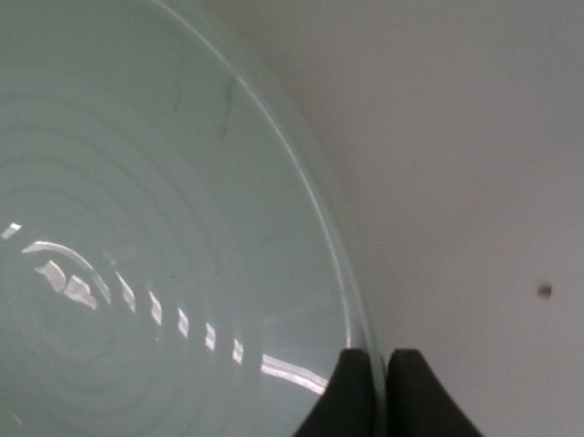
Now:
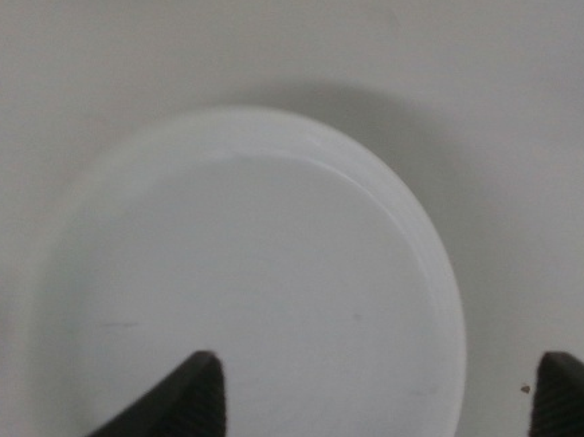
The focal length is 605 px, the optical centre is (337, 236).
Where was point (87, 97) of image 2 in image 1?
out of view
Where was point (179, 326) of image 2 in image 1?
[0, 268]
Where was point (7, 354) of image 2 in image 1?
out of view
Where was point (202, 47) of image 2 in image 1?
out of view
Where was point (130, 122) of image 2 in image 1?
out of view
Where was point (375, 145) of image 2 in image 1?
out of view
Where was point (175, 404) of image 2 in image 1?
on the gripper
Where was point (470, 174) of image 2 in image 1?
out of view
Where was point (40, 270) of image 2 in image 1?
out of view
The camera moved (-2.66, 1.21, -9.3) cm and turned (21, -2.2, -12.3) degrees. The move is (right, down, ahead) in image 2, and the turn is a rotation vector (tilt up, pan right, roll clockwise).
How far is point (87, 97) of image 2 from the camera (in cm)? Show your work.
Same point in image 1: out of view, so can't triangulate
Depth ~ 29.0 cm
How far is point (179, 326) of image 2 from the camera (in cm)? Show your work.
Same point in image 1: (0, 268)
Lens distortion: small
Without the rotation = (0, 268) rotated by (-21, 2.2, 12.3) degrees = (-15, 423)
Parallax in x = -15 - 179 = -194 px
Pixels from centre = -15 - 337 = -352 px
Depth = (focal length * move right - pixels from centre * move ahead) / parallax = (605 * (-2.66) - (-352) * (-9.3)) / (-194) = (-1609.3 - 3273.6) / (-194) = -4882.9 / (-194) = 25.2 cm
